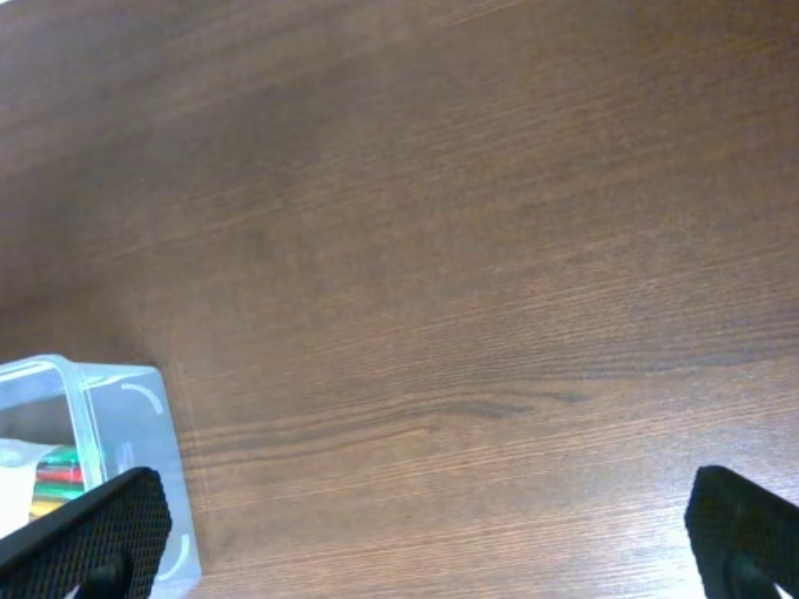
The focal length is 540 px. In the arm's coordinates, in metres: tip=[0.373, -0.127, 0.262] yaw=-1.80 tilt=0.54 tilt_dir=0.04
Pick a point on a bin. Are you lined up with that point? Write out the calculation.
Bin: at (110, 391)
Going straight down, the gripper lands at: (486, 388)
Offset right in the picture ≈ -0.231 m
Offset up in the picture ≈ -0.004 m
Picture right, in the arm's axes = (cos(yaw), sin(yaw)) = (cos(-1.80), sin(-1.80)) = (-0.227, -0.974)
Picture up, in the arm's axes = (-sin(yaw), cos(yaw)) = (0.974, -0.227)
Move = offset right * picture right + offset up * picture up = -0.231 * (-0.227, -0.974) + (-0.004) * (0.974, -0.227) = (0.049, 0.226) m
Target = tip + move = (0.373, -0.127) + (0.049, 0.226) = (0.422, 0.099) m
Length of the move = sqrt(0.049^2 + 0.226^2) = 0.231 m
Lined up (within 0.02 m)? 0.231 >= 0.02, so no
